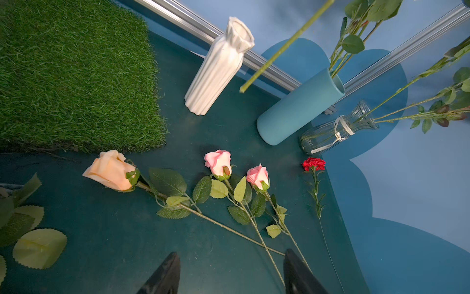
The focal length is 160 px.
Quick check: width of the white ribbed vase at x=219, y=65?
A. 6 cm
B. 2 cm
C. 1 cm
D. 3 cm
A. 6 cm
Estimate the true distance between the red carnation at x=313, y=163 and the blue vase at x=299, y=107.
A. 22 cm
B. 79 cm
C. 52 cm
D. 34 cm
A. 22 cm
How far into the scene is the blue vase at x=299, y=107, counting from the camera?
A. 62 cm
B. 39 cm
B. 39 cm
